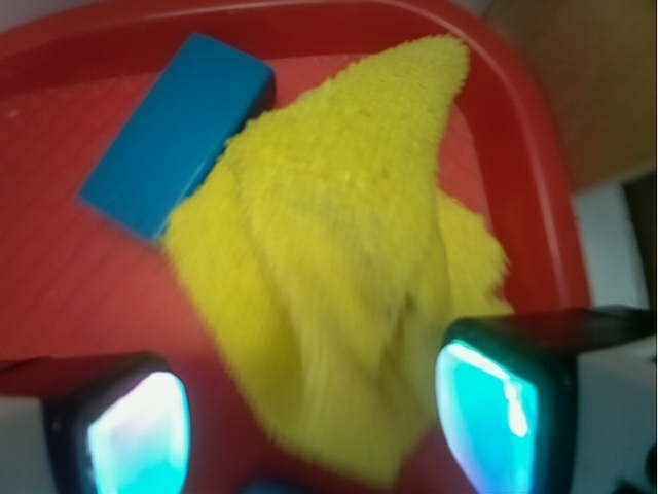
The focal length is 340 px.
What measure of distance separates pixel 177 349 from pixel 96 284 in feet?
0.116

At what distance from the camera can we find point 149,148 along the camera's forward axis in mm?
104

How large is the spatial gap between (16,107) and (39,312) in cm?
7.9

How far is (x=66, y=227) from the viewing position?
11.2cm

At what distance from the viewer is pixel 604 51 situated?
0.090 meters

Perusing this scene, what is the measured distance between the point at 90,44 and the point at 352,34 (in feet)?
0.312

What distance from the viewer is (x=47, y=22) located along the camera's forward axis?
10.7 centimetres

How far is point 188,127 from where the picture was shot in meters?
0.105

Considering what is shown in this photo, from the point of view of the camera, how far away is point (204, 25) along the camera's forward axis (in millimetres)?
115

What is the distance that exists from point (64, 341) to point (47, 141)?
7.2 cm

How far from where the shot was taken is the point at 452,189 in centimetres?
12.6

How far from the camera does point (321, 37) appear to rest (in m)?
0.125

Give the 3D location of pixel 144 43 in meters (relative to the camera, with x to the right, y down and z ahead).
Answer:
(-0.060, -0.075, 0.116)

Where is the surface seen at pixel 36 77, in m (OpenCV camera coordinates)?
(-0.104, -0.065, 0.116)

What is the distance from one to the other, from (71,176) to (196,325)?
0.070m

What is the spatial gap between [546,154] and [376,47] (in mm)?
74

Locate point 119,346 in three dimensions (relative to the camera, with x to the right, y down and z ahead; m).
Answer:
(-0.063, 0.031, 0.108)

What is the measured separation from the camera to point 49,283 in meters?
0.109
